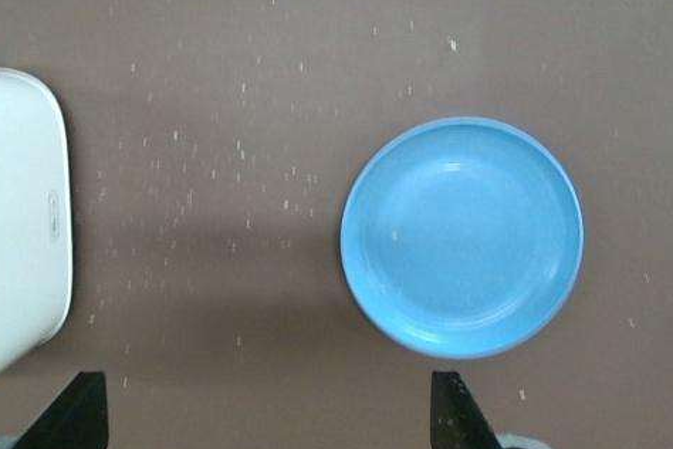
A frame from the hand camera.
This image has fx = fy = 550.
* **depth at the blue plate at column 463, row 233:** 466 mm
